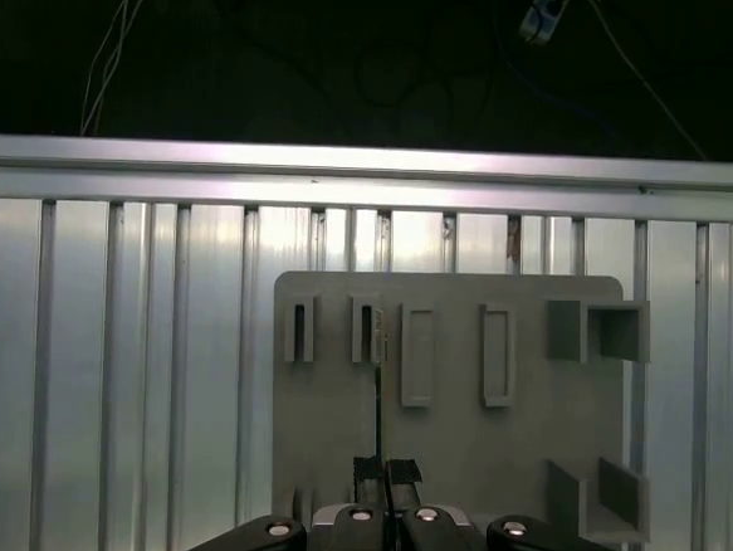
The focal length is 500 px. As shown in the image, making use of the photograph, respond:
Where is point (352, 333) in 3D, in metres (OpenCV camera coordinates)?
(-0.008, 0.032, 0.269)

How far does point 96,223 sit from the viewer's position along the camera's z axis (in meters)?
0.290

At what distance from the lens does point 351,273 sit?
0.292 metres

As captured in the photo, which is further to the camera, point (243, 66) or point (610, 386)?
point (243, 66)

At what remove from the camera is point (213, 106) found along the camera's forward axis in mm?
1130

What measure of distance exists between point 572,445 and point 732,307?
5.32 inches

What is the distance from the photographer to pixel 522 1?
3.895 feet

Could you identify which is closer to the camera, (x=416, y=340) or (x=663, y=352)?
(x=416, y=340)

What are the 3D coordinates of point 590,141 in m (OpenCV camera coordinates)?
(0.526, -0.315, 1.189)

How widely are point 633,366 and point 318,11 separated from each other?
3.649ft

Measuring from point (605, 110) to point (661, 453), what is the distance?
1.087 m

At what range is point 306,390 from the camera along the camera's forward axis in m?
0.287

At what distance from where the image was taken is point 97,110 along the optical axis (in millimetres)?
1114

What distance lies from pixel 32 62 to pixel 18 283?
1.114m

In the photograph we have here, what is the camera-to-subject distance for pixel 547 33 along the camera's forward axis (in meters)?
1.172

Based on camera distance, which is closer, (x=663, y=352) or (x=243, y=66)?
(x=663, y=352)

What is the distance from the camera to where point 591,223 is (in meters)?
0.311

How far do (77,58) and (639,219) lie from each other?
1246 millimetres

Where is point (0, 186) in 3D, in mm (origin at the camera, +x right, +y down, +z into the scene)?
(-217, -53, 287)

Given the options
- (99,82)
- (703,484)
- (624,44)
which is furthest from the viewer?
(624,44)

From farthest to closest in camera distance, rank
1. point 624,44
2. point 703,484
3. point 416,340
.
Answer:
point 624,44
point 703,484
point 416,340

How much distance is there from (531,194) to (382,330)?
12.6cm

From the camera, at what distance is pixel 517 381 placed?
0.294m
